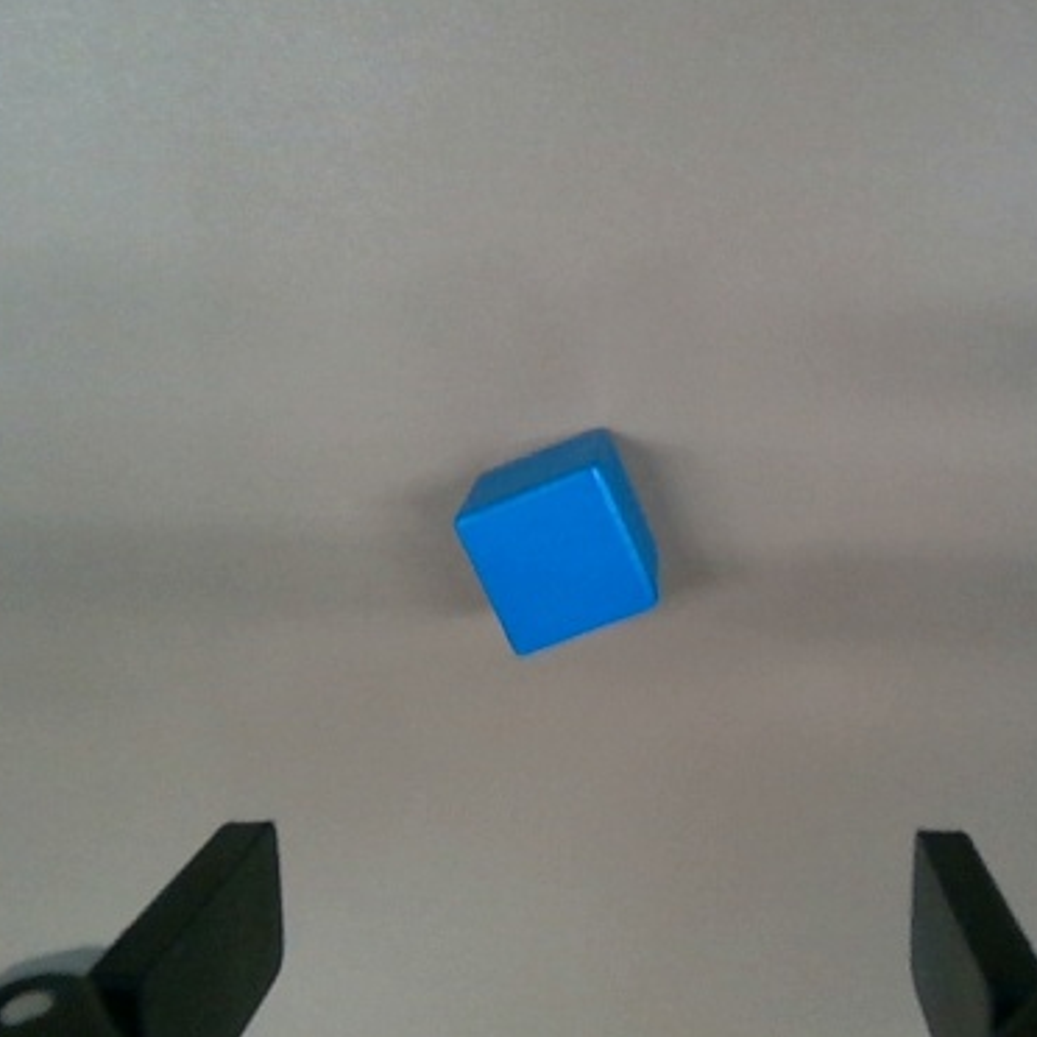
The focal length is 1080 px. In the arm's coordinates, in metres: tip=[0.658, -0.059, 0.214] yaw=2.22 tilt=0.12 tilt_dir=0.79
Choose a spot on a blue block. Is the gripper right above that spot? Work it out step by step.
Blue block: at (561, 542)
Going straight down, the gripper lands at: (627, 531)
Error right in the image ≈ -0.020 m
Error up in the image ≈ -0.003 m
Image right, in the arm's axes = (cos(yaw), sin(yaw)) = (cos(2.22), sin(2.22)) = (-0.605, 0.797)
Image up, in the arm's axes = (-sin(yaw), cos(yaw)) = (-0.797, -0.605)
Move = error right × image right + error up × image up = -0.020 × (-0.605, 0.797) + (-0.003) × (-0.797, -0.605) = (0.014, -0.014) m
Goal = tip + move = (0.658, -0.059) + (0.014, -0.014) = (0.672, -0.073) m
Length of the move = √(0.014² + (-0.014)²) = 0.01980 m
Lined up (within 0.02 m)? 0.01980 < 0.02, so yes
